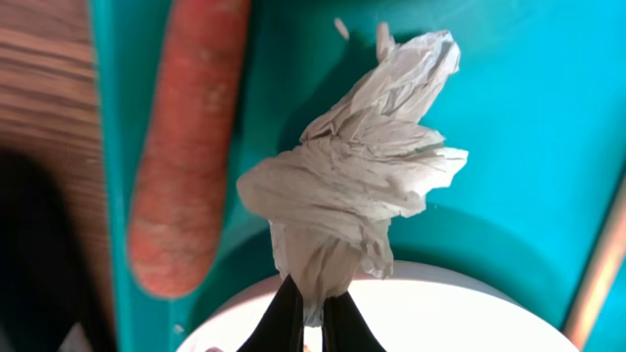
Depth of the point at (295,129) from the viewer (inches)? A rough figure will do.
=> 4 in
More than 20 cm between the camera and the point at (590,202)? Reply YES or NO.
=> NO
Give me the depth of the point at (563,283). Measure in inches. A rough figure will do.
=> 5 in
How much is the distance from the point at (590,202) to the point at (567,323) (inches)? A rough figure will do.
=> 2 in
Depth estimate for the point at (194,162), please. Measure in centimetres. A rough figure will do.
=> 9 cm
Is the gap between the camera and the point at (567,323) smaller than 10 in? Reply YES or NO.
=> YES
